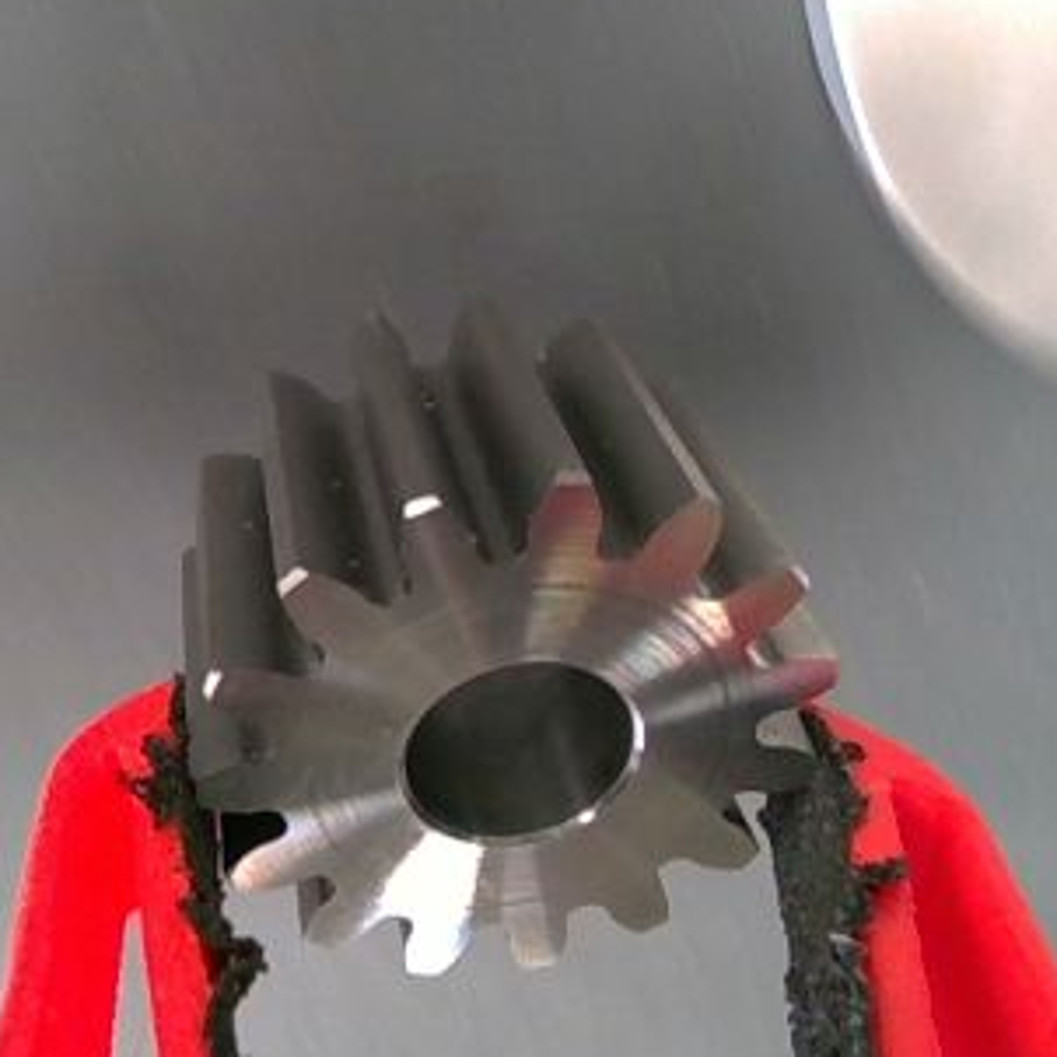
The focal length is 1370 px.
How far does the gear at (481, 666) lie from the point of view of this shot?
About 3.3 inches from the camera.

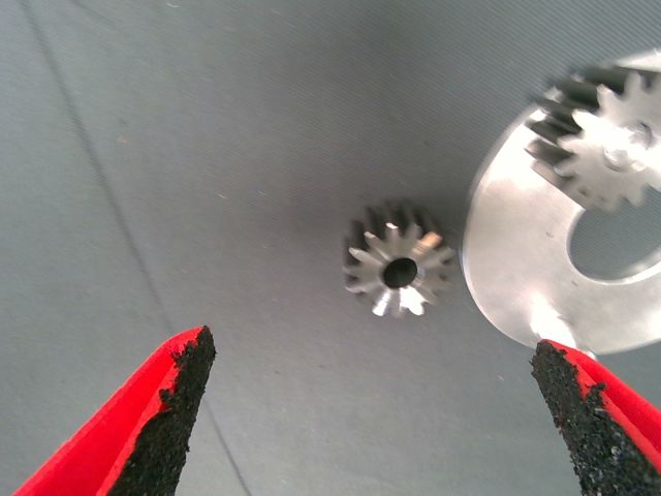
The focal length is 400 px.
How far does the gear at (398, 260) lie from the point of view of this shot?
About 6.2 inches from the camera.

